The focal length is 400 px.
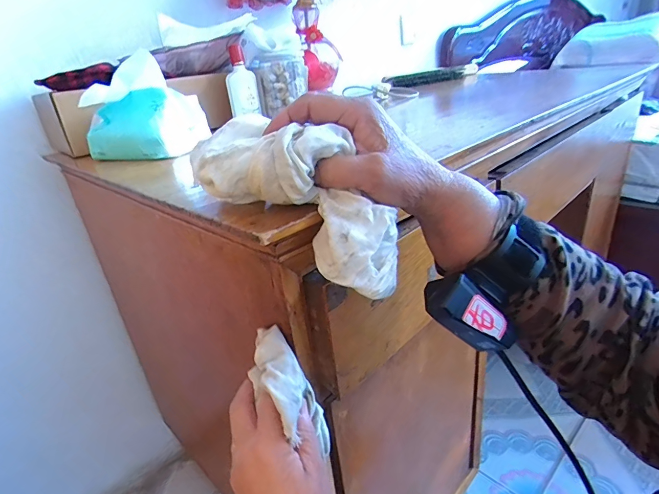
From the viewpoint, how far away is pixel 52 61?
0.712m

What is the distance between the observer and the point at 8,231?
28.86 inches

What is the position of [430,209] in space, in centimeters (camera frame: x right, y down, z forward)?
(7.2, -2.7, 28.3)

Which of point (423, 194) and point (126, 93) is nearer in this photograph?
point (423, 194)

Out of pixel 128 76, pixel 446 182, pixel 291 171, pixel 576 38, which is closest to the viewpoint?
pixel 291 171

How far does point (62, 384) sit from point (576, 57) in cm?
182.3

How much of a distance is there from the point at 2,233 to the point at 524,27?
194.5 cm

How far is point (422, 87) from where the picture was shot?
1153mm

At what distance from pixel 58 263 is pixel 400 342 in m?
0.735

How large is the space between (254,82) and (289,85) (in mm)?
62

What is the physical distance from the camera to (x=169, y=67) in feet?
2.151

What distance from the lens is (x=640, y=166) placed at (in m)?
1.051

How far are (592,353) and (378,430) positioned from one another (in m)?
0.253

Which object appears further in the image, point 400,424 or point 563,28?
point 563,28

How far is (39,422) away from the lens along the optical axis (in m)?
0.835

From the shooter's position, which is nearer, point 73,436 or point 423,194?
point 423,194

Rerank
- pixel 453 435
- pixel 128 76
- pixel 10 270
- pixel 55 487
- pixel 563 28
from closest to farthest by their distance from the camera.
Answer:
pixel 128 76, pixel 453 435, pixel 10 270, pixel 55 487, pixel 563 28

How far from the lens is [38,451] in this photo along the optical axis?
2.741ft

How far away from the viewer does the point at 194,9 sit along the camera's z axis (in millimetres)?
867

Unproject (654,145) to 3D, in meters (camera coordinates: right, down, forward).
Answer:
(0.852, -0.267, 1.038)

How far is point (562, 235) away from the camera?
291mm

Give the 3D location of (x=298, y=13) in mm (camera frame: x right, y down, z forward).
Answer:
(-68, -508, 858)

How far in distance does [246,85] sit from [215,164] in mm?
490
